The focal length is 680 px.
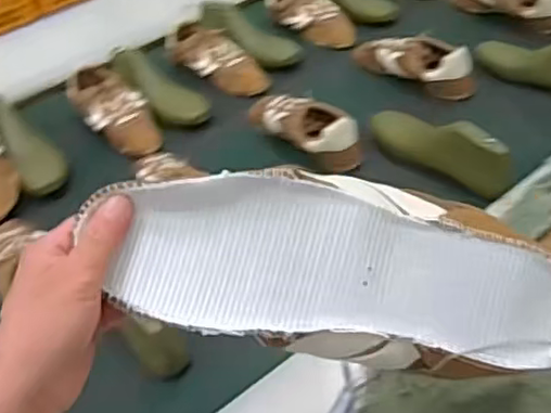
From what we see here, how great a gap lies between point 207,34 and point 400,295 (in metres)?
1.092

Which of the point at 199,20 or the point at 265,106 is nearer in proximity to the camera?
the point at 265,106

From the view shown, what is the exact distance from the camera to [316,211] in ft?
1.212

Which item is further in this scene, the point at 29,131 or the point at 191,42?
the point at 191,42

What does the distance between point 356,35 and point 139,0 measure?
19.85 inches

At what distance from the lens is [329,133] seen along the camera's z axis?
1073mm

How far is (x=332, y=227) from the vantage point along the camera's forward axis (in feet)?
1.209

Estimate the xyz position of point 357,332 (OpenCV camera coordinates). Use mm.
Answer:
(44, 67, 364)

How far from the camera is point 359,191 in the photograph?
0.373 meters

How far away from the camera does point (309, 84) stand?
1.337m

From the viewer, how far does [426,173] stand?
104.4 centimetres

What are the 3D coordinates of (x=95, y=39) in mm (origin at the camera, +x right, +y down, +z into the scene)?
(-373, -348, 1437)

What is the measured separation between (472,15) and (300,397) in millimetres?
969

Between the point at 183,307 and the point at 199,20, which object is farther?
the point at 199,20

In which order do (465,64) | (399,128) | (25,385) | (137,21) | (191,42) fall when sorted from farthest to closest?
(137,21), (191,42), (465,64), (399,128), (25,385)

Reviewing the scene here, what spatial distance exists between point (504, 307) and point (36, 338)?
242 millimetres

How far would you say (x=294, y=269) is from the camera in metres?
0.370

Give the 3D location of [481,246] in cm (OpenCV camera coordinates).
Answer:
(11.0, 2.2, 36.4)

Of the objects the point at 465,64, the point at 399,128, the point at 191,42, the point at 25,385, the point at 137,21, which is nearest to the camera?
the point at 25,385

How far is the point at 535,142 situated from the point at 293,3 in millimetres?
636

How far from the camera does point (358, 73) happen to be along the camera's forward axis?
133.2cm

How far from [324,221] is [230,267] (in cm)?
5.7

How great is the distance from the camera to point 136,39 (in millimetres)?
1446
